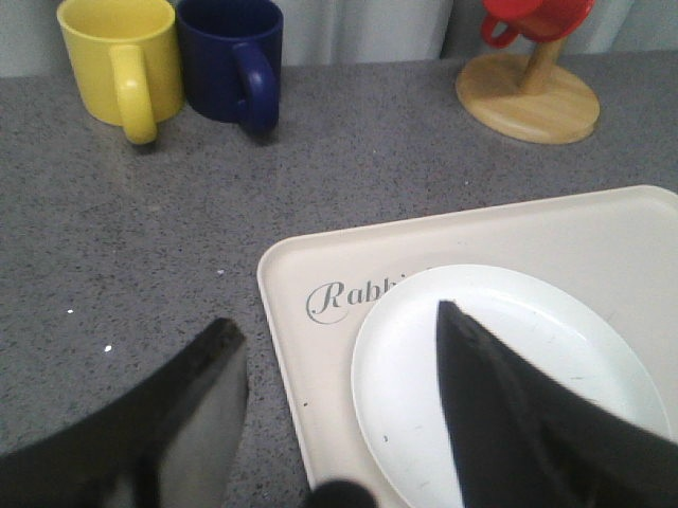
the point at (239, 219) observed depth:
39.4cm
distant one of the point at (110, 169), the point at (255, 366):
The point at (110, 169)
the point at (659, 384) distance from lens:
33.5cm
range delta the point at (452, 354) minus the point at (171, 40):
-31.1cm
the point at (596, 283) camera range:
38.7cm
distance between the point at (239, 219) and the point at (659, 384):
30.6cm
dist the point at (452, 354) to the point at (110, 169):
37.2cm
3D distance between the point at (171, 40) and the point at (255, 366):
27.4cm
